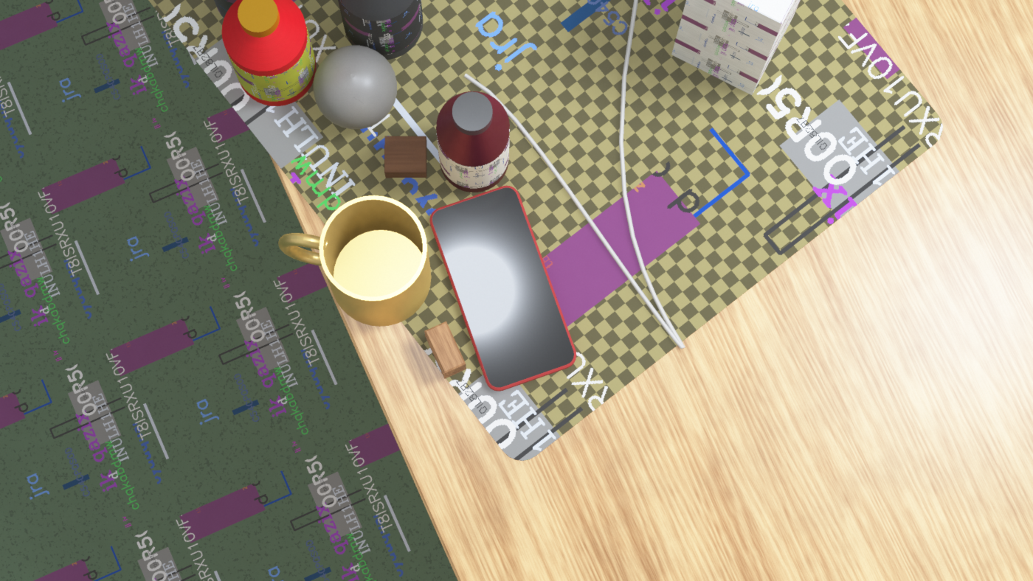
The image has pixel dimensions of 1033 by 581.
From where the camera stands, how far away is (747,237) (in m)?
1.775

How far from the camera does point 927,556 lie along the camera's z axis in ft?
5.679

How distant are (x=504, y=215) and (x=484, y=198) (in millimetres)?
21

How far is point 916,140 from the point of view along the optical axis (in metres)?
1.791

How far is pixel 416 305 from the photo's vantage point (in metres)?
1.741

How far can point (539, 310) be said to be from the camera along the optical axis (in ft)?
5.755

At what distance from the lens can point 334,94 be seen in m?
1.732

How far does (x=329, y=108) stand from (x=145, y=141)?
0.772 metres

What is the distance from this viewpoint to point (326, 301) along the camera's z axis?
2.433m

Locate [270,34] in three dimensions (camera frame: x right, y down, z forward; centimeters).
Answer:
(-18.5, -19.3, 167.0)

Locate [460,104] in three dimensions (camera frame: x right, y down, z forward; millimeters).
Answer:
(-42, -138, 1645)

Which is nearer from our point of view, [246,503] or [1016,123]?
[1016,123]

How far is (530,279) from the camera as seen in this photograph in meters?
1.759

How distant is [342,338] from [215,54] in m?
0.675

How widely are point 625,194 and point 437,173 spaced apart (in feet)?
0.499

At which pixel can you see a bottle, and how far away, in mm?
(473, 141), 1663 mm

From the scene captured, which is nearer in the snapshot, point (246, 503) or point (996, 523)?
point (996, 523)

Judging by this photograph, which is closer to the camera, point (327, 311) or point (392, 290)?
point (392, 290)

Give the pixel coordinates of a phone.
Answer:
(502, 288)
